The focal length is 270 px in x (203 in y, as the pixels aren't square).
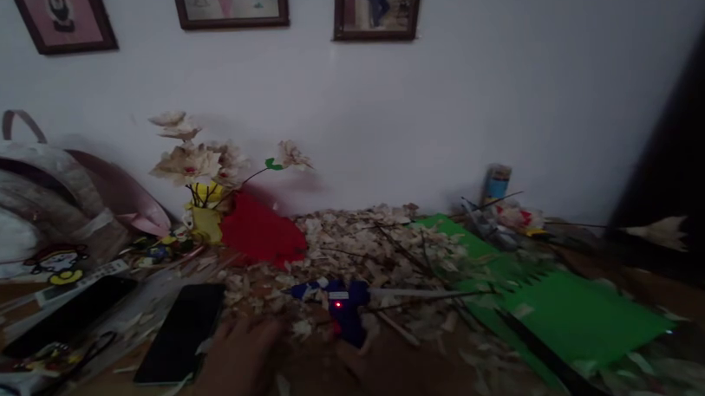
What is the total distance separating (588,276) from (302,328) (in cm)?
50.4

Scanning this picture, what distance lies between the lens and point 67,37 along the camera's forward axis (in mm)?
360

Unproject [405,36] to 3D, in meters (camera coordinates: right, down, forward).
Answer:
(0.104, -0.407, 0.472)

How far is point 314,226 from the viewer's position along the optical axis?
24.65 inches

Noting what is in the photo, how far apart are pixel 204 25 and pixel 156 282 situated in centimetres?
62.4

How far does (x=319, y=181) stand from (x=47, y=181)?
540 millimetres

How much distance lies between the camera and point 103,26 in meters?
0.36

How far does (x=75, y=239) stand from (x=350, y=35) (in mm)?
687

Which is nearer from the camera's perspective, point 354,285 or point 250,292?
point 354,285

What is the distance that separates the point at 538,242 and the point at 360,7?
0.71 metres

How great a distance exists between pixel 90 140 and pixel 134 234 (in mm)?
307

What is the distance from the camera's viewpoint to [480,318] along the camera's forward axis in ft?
1.55

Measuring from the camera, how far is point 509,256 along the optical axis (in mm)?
595

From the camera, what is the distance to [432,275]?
1.717ft

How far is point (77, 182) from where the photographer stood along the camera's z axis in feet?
1.34

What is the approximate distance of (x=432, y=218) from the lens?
678mm

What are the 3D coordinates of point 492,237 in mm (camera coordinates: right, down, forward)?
(279, 101, 651)

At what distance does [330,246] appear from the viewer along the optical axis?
0.58 m

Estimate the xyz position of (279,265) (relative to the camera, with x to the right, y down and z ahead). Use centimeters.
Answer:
(-13.2, 15.4, 50.0)
